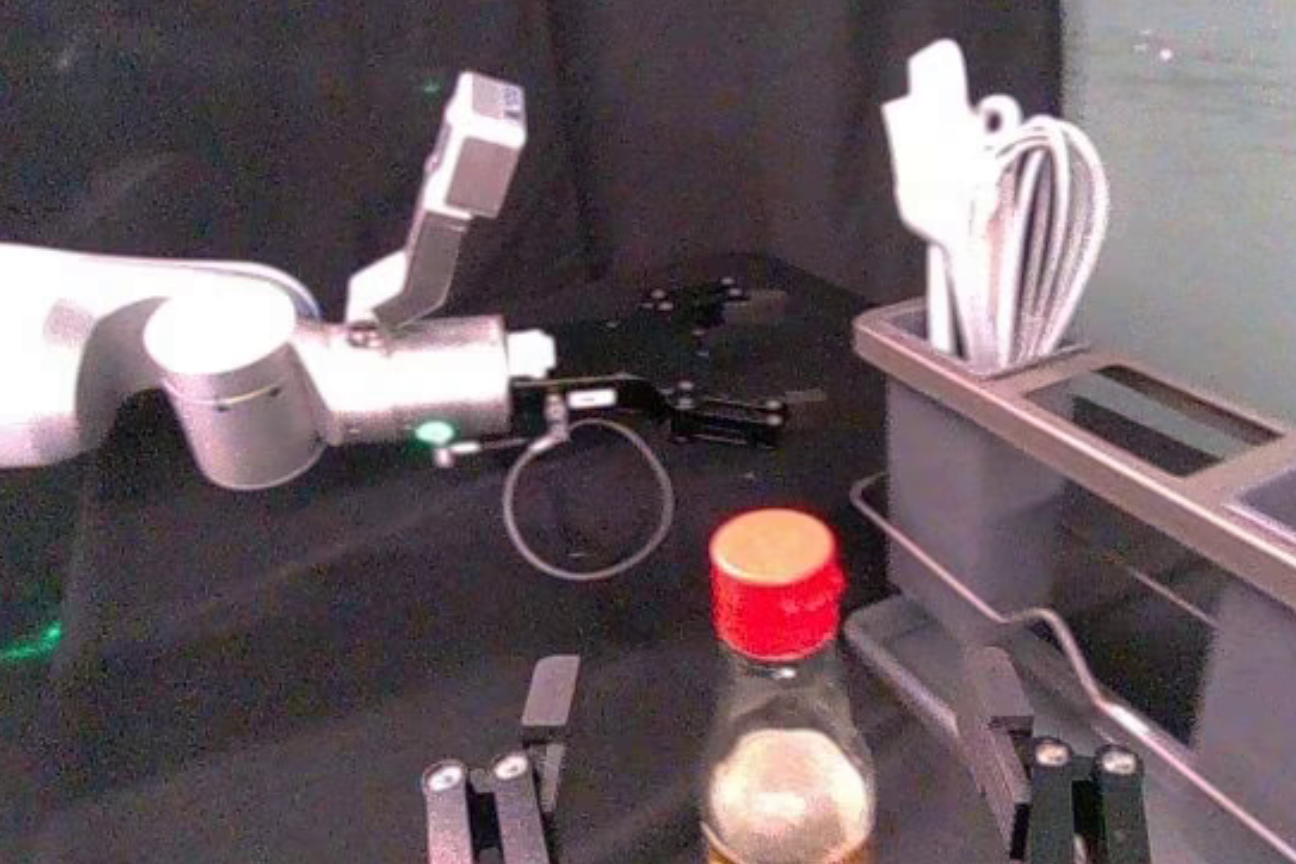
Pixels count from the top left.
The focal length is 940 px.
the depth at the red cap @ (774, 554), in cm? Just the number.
21.7
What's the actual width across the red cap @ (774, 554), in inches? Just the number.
1.2
